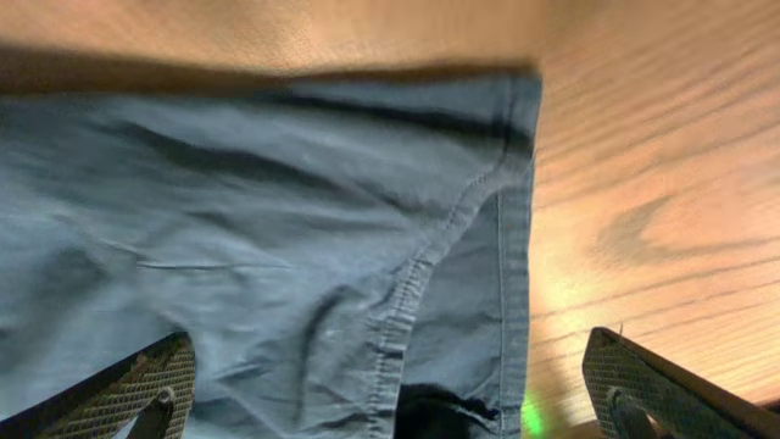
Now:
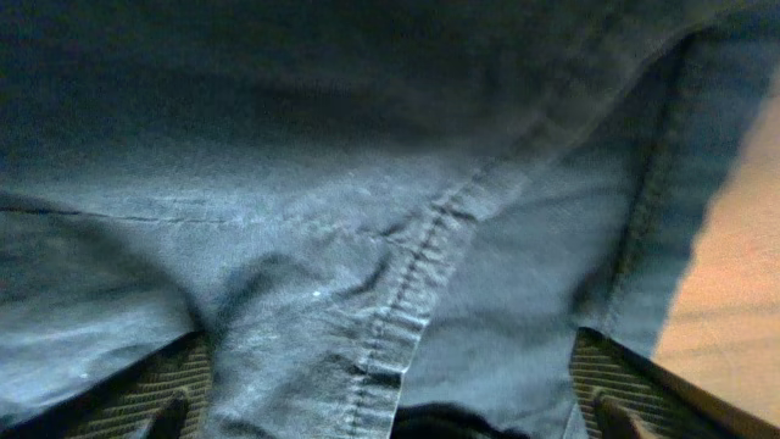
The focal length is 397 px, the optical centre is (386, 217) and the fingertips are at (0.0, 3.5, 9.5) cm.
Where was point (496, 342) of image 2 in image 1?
[451, 332]
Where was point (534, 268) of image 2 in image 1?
[462, 288]
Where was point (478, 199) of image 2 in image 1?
[431, 255]
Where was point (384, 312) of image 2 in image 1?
[393, 313]
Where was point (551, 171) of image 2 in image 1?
[459, 242]
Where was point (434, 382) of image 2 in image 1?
[422, 361]
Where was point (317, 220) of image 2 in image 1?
[364, 267]
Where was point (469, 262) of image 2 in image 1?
[431, 286]
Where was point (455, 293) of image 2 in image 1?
[427, 305]
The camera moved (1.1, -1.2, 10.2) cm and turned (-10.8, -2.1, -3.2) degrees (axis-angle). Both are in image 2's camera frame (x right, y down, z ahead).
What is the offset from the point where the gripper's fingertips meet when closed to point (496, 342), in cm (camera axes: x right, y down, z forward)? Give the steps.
Match in image 1: (451, 332)
Lens distortion: small
Corrected for the turn = (451, 332) rotated by (10.8, 2.1, 3.2) degrees = (459, 258)
Shift in y = 258 - 342 = -84 px
Pixels from centre = 258 - 217 = 41 px
Depth = (focal length · move down - pixels from centre · move ahead) / shift = (397 · (-1.2) - 41 · 10.2) / (-84) = (-476.4 - 418.2) / (-84) = -894.6 / (-84) = 10.7 cm
Right of the camera = (x - centre x) · depth / focal length = (496 - 386) · 10.7 / 397 = 3.0 cm
Down from the camera = (y - centre y) · depth / focal length = (342 - 217) · 10.7 / 397 = 3.4 cm
Offset = (right, down, depth) - fingertips = (3.0, 3.4, 10.7) - (0.0, 3.5, 9.5) = (3.0, -0.1, 1.2) cm
Between the fingers? maybe
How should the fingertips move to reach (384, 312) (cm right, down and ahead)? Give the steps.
Match in image 1: (393, 313)
Lens distortion: small
Corrected for the turn = (393, 313) rotated by (10.8, 2.1, 3.2) degrees = (404, 237)
Shift in y = 237 - 312 = -75 px
Pixels from centre = 237 - 217 = 20 px
Depth = (focal length · move down - pixels from centre · move ahead) / shift = (397 · (-1.2) - 20 · 10.2) / (-75) = (-476.4 - 204) / (-75) = -680.4 / (-75) = 9.1 cm
Right of the camera = (x - centre x) · depth / focal length = (384 - 386) · 9.1 / 397 = 0.0 cm
Down from the camera = (y - centre y) · depth / focal length = (312 - 217) · 9.1 / 397 = 2.2 cm
Offset = (right, down, depth) - fingertips = (0.0, 2.2, 9.1) - (0.0, 3.5, 9.5) = (0.0, -1.3, -0.4) cm
Between the fingers? maybe
